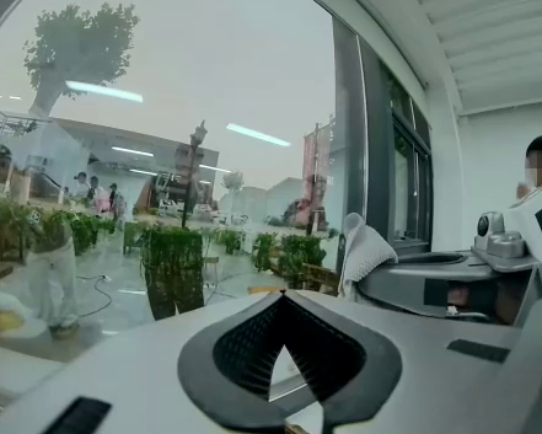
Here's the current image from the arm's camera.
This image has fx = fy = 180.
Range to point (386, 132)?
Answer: about 777 millimetres
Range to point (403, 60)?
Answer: about 972 millimetres
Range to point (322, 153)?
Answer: about 969 millimetres
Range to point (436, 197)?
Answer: about 1263 millimetres
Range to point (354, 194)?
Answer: about 908 millimetres
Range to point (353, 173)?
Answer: about 914 millimetres
